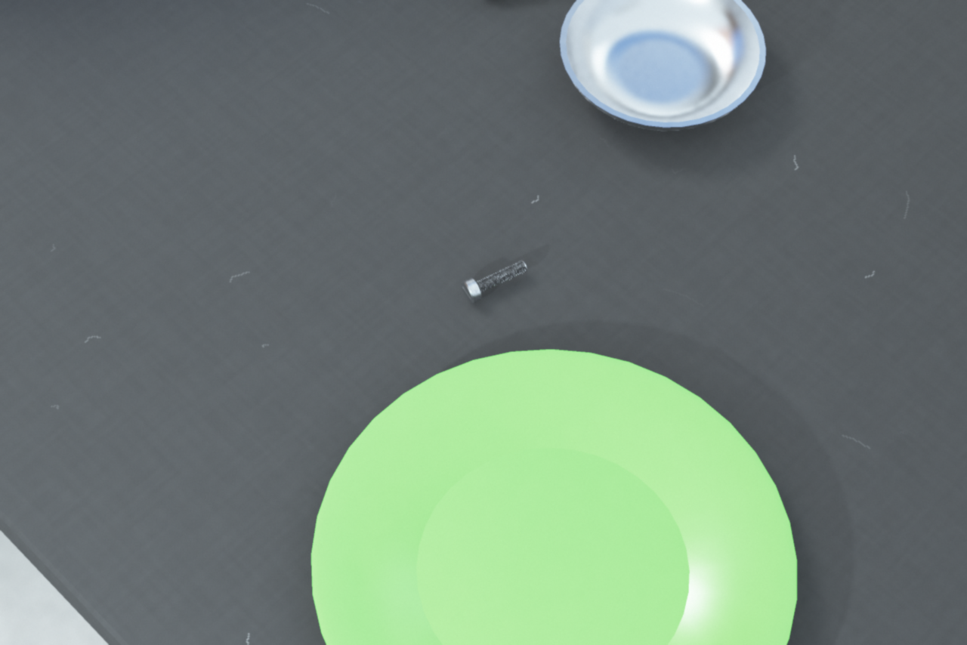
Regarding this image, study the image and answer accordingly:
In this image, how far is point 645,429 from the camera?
79.9 centimetres

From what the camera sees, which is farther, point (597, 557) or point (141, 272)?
point (141, 272)

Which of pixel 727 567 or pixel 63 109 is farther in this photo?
pixel 63 109

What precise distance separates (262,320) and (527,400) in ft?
0.425

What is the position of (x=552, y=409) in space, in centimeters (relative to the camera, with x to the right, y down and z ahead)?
(3.0, 3.8, 80.4)

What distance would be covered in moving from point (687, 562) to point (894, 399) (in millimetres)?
128

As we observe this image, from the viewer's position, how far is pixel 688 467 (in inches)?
31.09

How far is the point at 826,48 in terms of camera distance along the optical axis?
928mm

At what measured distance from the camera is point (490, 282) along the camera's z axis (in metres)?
0.841

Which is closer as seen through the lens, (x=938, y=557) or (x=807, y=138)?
(x=938, y=557)

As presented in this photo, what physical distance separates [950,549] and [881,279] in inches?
5.45

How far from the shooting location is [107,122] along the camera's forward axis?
89.6 cm

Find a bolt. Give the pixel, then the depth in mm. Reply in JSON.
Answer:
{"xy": [490, 281], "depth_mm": 842}

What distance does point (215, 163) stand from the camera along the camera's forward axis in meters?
0.884

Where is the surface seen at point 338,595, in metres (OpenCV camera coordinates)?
(-0.060, 0.112, 0.752)

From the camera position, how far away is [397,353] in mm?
830

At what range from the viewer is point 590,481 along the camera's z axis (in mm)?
792

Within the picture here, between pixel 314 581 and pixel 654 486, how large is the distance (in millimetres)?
152
